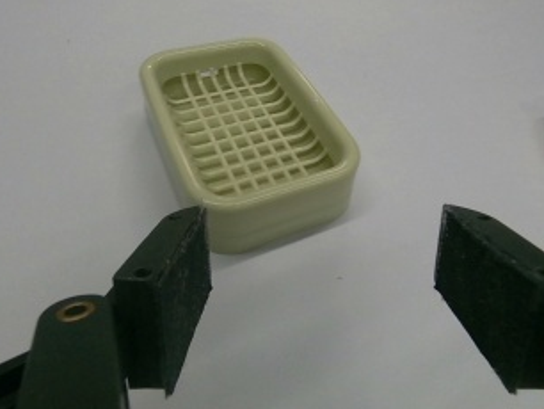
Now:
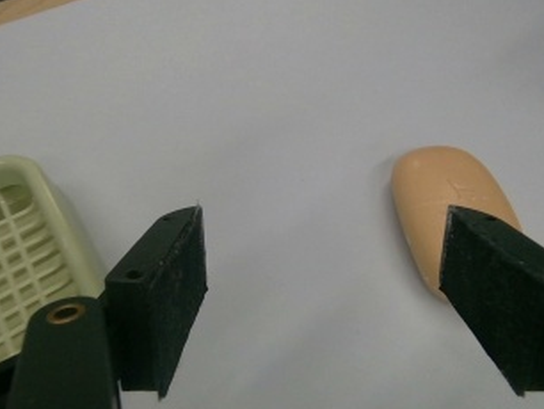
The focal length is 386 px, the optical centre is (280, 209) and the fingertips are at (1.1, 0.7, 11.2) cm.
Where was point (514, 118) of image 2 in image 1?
out of view
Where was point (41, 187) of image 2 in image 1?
[293, 70]
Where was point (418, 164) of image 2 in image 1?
out of view
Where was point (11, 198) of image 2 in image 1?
[247, 72]
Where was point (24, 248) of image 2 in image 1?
[265, 109]
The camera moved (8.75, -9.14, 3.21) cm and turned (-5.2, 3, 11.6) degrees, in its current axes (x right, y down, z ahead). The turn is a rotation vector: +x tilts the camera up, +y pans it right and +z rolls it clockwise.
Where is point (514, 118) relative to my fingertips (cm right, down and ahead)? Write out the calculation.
Match in image 1: out of view, so can't triangulate
Estimated depth: about 25.3 cm
Right of the camera: about 15.5 cm
Down from the camera: about -6.0 cm
From the fingertips = (right, down, depth) - fingertips = (15.5, -6.0, 25.3) - (1.1, 0.7, 11.2) = (14.4, -6.7, 14.1) cm
Between the fingers? no
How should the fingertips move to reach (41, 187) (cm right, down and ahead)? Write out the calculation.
Match in image 1: (293, 70)
Lens distortion: small
With the camera's turn undone = (293, 70) rotated by (5.2, -3, -11.6) degrees = (240, 31)
Parallax in x = 240 - 41 = 199 px
Pixels from centre = 240 - 280 = -40 px
Depth = (focal length * move right - pixels from centre * move ahead) / parallax = (386 * 8.75 - (-40) * 3.21) / 199 = (3377.5 - (-128.4)) / 199 = 3505.9 / 199 = 17.6 cm
Right of the camera = (x - centre x) * depth / focal length = (41 - 280) * 17.6 / 386 = -10.9 cm
Down from the camera = (y - centre y) * depth / focal length = (187 - 209) * 17.6 / 386 = -1.0 cm
From the fingertips = (right, down, depth) - fingertips = (-10.9, -1.0, 17.6) - (1.1, 0.7, 11.2) = (-12.0, -1.7, 6.4) cm
Between the fingers? no
